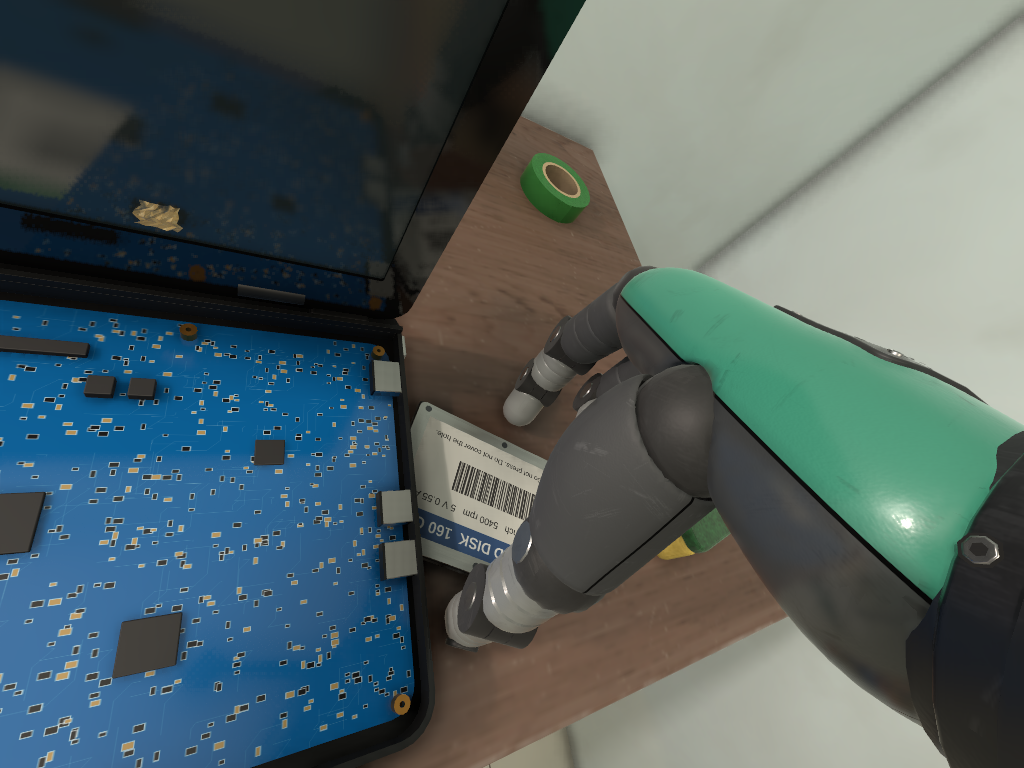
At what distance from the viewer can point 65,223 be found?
135 millimetres

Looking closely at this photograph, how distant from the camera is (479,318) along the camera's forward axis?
0.275 metres

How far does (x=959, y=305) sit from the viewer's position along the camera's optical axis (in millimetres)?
488

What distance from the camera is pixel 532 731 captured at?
18.0 cm

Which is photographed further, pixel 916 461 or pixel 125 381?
pixel 125 381

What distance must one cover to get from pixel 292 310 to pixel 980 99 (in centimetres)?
74.1

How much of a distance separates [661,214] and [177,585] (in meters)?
0.655

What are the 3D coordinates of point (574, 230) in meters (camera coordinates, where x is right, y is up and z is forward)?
(0.056, 0.137, 0.387)

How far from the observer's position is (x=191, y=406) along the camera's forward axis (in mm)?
160

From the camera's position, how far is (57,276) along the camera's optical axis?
0.149 metres

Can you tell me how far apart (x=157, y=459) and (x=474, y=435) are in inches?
4.99

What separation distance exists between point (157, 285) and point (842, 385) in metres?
0.213

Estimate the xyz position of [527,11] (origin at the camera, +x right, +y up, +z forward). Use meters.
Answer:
(0.004, 0.091, 0.106)

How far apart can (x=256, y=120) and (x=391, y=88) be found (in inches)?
1.50

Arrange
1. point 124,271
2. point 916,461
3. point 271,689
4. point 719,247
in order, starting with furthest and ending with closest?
point 719,247
point 124,271
point 271,689
point 916,461

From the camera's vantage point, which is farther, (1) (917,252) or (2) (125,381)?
(1) (917,252)

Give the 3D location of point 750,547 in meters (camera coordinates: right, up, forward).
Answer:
(0.042, -0.029, 0.076)

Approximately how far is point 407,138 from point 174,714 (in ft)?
0.587

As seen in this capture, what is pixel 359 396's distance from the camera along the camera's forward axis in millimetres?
195

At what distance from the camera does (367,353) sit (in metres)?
0.207

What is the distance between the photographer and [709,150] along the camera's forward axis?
0.535 meters

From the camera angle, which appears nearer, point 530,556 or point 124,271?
point 530,556

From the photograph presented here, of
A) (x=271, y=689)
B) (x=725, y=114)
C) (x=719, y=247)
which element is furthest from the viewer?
(x=719, y=247)
